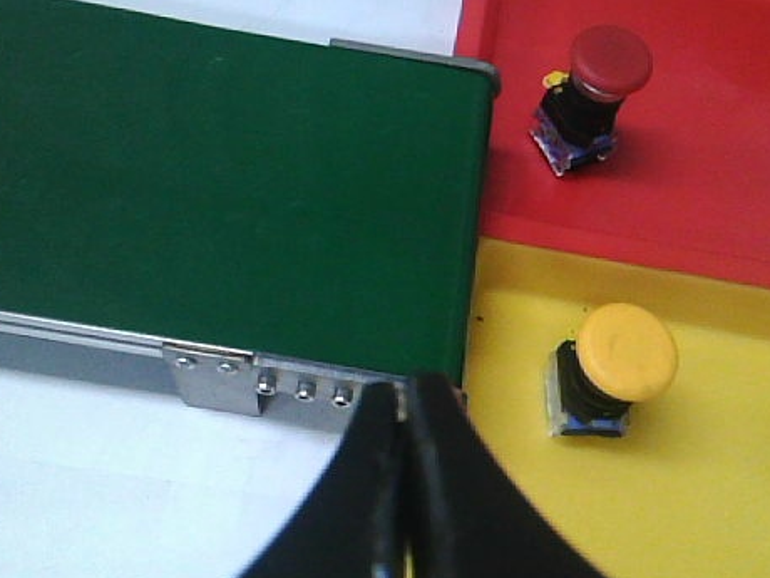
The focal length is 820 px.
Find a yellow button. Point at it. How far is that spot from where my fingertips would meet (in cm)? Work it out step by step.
Where the fingertips would meet: at (419, 445), depth ≈ 11.7 cm
Yellow button: at (628, 356), depth ≈ 30.9 cm
Ahead = object depth - fingertip depth = 30.9 - 11.7 = 19.2 cm
Right of the fingertips ≈ 8.3 cm
Down from the fingertips ≈ 1.9 cm
Distance = √(ahead² + right² + down²) = √(19.2² + 8.3² + 1.9²) = 21.0 cm
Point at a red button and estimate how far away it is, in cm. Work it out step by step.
Position in the image: (610, 54)
Opposite edges: (571, 47), (649, 73)
Span in pixels = √((649 - 571)² + (73 - 47)²) = 82 px
Actual span ≈ 3.6 cm
Distance = focal length × actual span / span in pixels = 820 × 3.6 / 82 = 36.0 cm
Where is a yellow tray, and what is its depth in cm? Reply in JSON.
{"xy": [765, 501], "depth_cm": 35.7}
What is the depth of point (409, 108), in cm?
36.1
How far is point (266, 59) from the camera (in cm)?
36.7
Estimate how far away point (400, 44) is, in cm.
46.7
